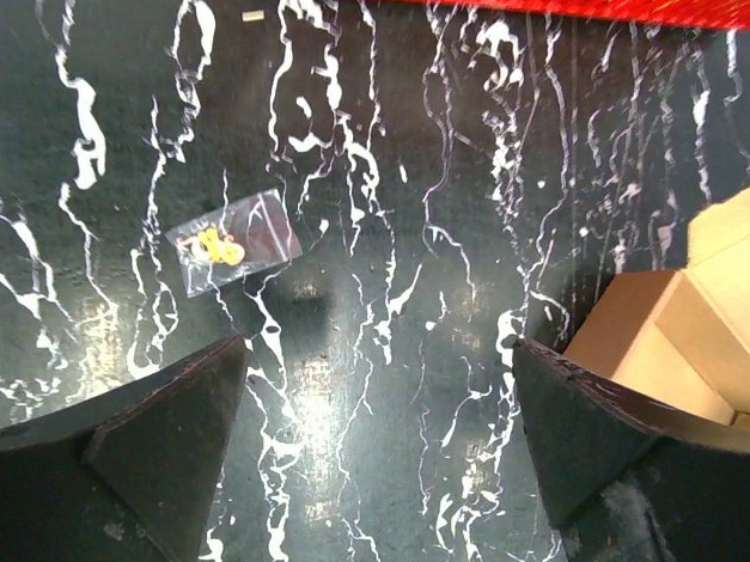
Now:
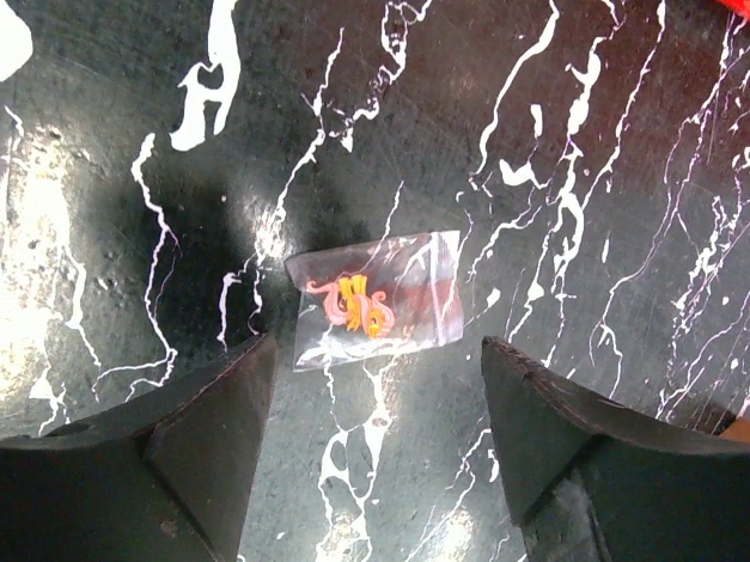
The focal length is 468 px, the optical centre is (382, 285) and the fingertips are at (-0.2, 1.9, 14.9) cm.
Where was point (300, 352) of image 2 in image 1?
[188, 283]
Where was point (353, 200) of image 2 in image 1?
[196, 188]
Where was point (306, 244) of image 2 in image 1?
[175, 221]
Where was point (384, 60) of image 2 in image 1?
[186, 106]
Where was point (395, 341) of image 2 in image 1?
[251, 265]
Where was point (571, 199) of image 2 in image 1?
[355, 147]
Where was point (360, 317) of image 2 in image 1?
[219, 253]
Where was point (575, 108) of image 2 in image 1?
[330, 91]
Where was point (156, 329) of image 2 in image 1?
[100, 293]
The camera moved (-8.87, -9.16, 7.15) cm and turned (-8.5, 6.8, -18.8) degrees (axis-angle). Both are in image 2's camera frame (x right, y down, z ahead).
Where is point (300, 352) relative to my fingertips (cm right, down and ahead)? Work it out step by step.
Same point in image 1: (188, 283)
Lens distortion: small
Corrected for the turn = (188, 283) rotated by (8.5, -6.8, 18.8) degrees = (139, 134)
Shift in y = 134 - 352 = -218 px
Pixels from centre = 134 - 285 = -151 px
Depth = (focal length · move down - pixels from centre · move ahead) / shift = (468 · (-9.16) - (-151) · 7.15) / (-218) = (-4286.88 - (-1079.65)) / (-218) = -3207.23 / (-218) = 14.7 cm
Right of the camera = (x - centre x) · depth / focal length = (300 - 382) · 14.7 / 468 = -2.6 cm
Down from the camera = (y - centre y) · depth / focal length = (352 - 285) · 14.7 / 468 = 2.1 cm
From the fingertips = (right, down, depth) - fingertips = (-2.6, 2.1, 14.7) - (-0.2, 1.9, 14.9) = (-2.4, 0.2, -0.2) cm
Between the fingers? maybe
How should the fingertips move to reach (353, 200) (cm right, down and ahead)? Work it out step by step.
Same point in image 1: (196, 188)
Lens distortion: small
Corrected for the turn = (196, 188) rotated by (8.5, -6.8, 18.8) degrees = (176, 35)
Shift in x = 176 - 353 = -177 px
Pixels from centre = 176 - 382 = -206 px
Depth = (focal length · move right - pixels from centre · move ahead) / shift = (468 · (-8.87) - (-206) · 7.15) / (-177) = (-4151.16 - (-1472.9)) / (-177) = -2678.26 / (-177) = 15.1 cm
Right of the camera = (x - centre x) · depth / focal length = (353 - 382) · 15.1 / 468 = -0.9 cm
Down from the camera = (y - centre y) · depth / focal length = (200 - 285) · 15.1 / 468 = -2.7 cm
From the fingertips = (right, down, depth) - fingertips = (-0.9, -2.7, 15.1) - (-0.2, 1.9, 14.9) = (-0.7, -4.6, 0.2) cm
Between the fingers? no
